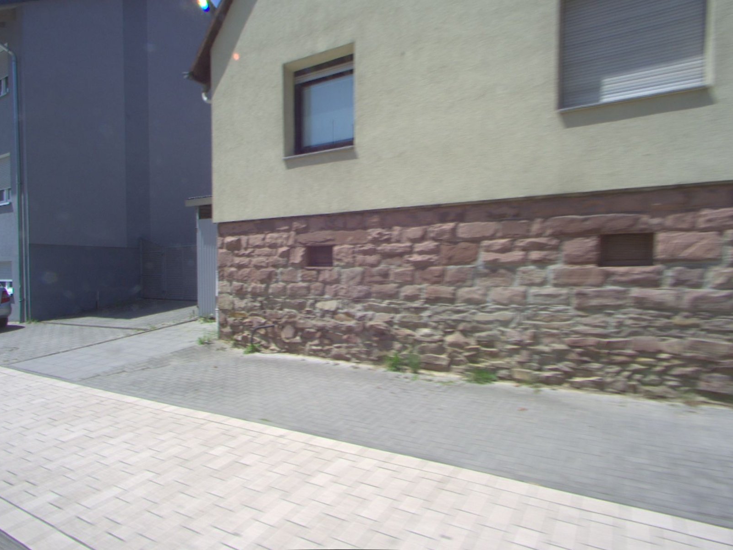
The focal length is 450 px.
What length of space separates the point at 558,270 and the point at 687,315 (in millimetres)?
1202

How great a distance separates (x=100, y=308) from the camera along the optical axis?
1216 centimetres

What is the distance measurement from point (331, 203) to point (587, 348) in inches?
143

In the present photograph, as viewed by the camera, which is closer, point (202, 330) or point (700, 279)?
point (700, 279)

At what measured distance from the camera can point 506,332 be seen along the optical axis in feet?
17.5

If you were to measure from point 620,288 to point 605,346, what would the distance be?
0.60 m

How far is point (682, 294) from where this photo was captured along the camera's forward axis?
452 cm

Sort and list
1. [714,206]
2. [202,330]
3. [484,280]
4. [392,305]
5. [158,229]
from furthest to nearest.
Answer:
[158,229], [202,330], [392,305], [484,280], [714,206]

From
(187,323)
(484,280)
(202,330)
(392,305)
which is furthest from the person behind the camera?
(187,323)

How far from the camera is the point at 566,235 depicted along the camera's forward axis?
4988 mm

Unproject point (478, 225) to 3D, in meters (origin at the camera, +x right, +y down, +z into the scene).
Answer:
(1.32, -0.56, 5.42)

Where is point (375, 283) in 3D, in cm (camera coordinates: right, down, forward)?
(12, 12, 616)

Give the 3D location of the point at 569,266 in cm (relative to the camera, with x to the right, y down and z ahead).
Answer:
(218, -9, 500)

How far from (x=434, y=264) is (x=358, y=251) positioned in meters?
1.12

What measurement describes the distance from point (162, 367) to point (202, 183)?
10825mm

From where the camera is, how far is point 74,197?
11938 millimetres

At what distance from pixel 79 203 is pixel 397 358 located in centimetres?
1075

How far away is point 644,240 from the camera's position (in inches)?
189

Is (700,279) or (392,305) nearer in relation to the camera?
(700,279)

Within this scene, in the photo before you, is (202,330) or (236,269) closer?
(236,269)

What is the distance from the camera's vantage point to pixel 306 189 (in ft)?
21.7

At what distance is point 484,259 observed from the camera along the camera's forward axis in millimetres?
5413

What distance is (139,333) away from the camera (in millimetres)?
8389
